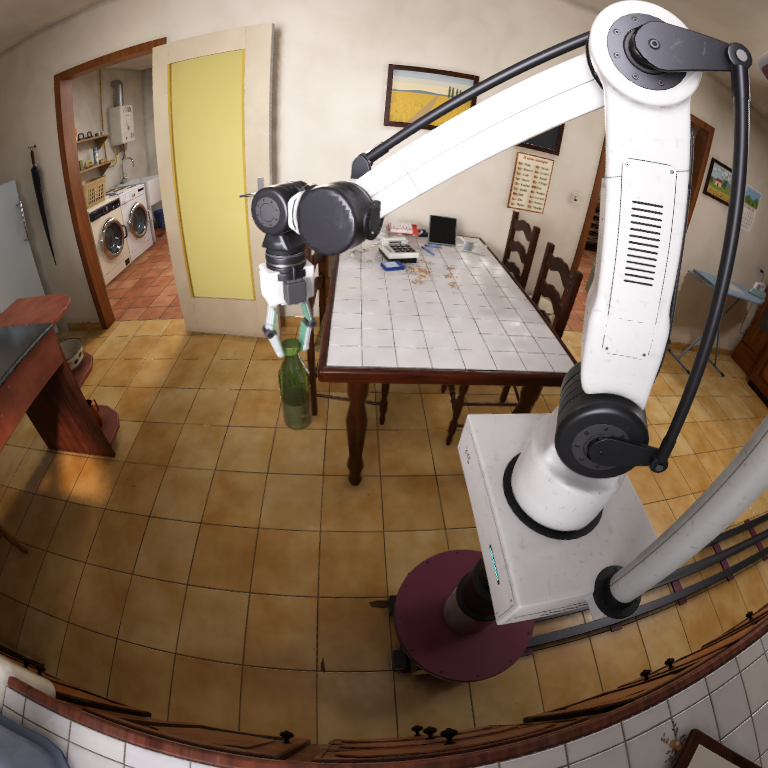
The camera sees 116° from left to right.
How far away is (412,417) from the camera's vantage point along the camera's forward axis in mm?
2087

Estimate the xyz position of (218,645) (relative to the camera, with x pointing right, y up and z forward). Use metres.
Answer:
(-0.609, -0.962, 1.074)

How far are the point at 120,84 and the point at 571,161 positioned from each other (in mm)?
5150

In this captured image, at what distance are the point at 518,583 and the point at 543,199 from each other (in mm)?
2433

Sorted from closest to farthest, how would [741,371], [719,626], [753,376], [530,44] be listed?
[719,626] < [530,44] < [753,376] < [741,371]

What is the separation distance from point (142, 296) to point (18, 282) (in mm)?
1260

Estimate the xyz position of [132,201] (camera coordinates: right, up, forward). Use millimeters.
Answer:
(-2946, 2137, 3410)

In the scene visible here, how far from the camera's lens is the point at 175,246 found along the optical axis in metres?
2.147

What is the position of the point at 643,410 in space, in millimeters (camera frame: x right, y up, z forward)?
(333, -34, 408)

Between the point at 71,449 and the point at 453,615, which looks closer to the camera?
the point at 453,615

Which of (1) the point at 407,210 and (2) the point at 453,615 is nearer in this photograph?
(2) the point at 453,615

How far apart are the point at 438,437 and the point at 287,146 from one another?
1.902 metres

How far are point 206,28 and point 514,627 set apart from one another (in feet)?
10.494

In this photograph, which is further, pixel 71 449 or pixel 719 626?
pixel 71 449

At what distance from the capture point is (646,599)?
4.098 feet

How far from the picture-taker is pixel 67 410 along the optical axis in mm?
1423

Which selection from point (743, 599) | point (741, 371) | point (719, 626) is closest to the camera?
point (719, 626)

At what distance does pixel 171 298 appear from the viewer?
2.989 meters

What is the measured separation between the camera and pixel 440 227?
2.116m

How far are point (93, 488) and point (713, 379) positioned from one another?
4.852 metres

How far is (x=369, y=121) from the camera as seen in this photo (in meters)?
1.842

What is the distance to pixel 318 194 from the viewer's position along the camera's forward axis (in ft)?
1.375

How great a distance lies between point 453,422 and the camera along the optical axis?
1831mm
